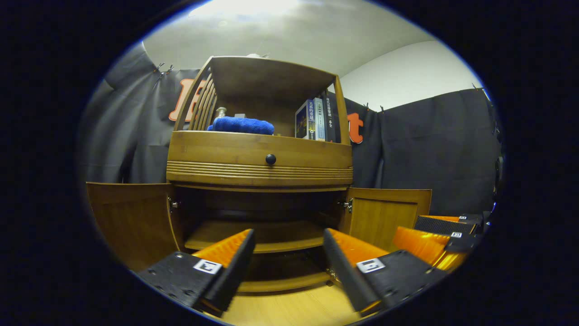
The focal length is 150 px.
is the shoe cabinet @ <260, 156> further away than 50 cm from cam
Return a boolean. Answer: false
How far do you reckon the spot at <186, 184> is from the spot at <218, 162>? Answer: about 11.0 cm
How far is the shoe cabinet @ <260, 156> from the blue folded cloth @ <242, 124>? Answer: about 12.5 cm
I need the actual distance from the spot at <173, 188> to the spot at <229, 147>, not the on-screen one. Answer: about 20.5 cm
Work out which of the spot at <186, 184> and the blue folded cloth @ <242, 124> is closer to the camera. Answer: the spot at <186, 184>
